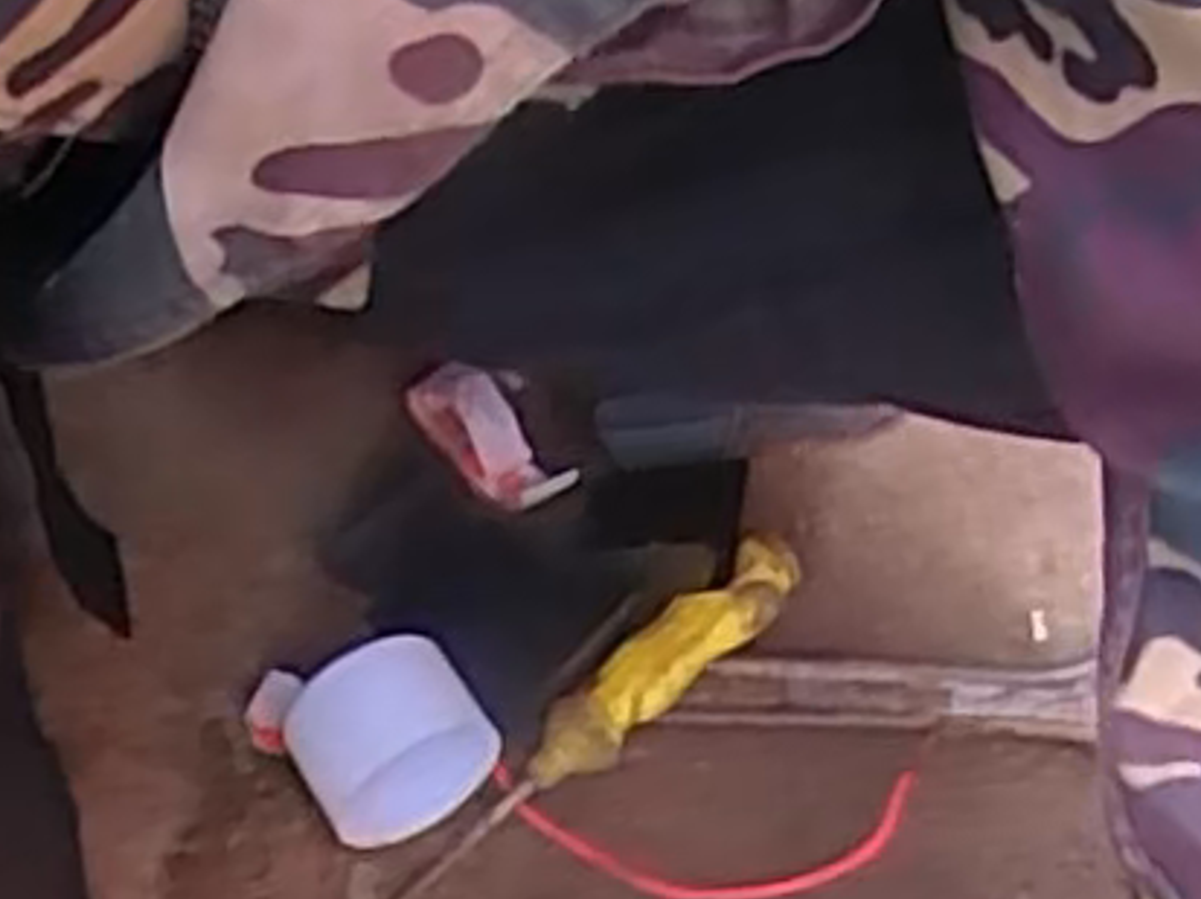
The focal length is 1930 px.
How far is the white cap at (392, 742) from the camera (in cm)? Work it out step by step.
Edges: (333, 659), (442, 821)
Real size ≈ 6.4 cm
Size in the image = √((442 − 333)² + (821 − 659)²) = 195 px
Distance from the camera = focal length × real size ÷ size in the image = 1930 × 6.4 ÷ 195 = 63.3 cm
